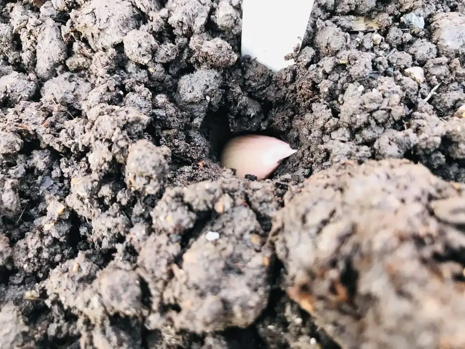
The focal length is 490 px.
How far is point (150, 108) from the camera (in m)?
0.180
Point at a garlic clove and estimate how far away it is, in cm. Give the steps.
Pixel: (254, 155)
Opposite edges: (221, 158), (295, 151)
Span in the image = sqrt((295 - 221)**2 + (158 - 151)**2) = 74 px
True span ~ 3.0 cm
Depth = focal length * true span / span in the image = 490 * 3.0 / 74 = 19.9 cm
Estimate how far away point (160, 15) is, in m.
0.189
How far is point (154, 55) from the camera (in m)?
0.187
